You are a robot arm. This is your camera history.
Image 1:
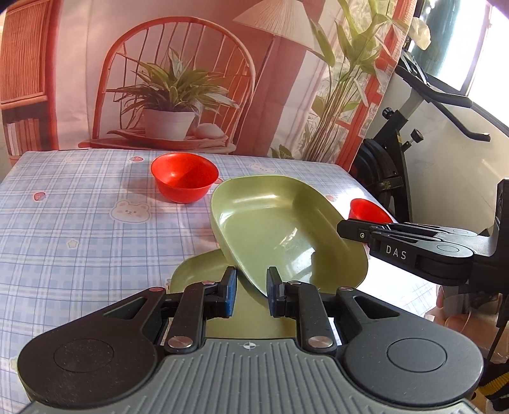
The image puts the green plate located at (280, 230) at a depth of 23.1 cm.
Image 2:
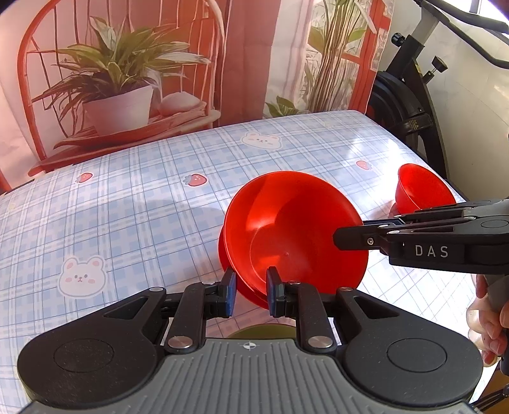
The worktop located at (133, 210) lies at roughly 27.3 cm from the camera.
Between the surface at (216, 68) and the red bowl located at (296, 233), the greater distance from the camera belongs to the surface at (216, 68).
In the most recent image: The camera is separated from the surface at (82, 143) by 39.4 cm.
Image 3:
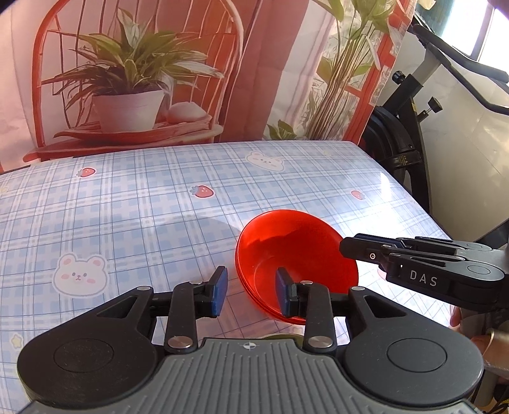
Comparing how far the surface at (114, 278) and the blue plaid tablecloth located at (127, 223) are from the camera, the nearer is the surface at (114, 278).
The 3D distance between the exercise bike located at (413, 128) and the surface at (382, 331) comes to 87.1 cm.
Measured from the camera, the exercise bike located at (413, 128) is 65.0 cm away.
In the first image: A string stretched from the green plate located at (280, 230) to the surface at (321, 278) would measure 6.2 cm.
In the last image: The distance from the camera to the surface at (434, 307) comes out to 26.7 cm.
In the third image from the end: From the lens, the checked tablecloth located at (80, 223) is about 30.3 cm away.
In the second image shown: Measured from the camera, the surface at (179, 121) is 48.4 cm away.
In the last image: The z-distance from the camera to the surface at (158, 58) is 34.3 cm.
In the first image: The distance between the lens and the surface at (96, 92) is 45.1 cm.
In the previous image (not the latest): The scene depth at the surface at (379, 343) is 5.3 cm.
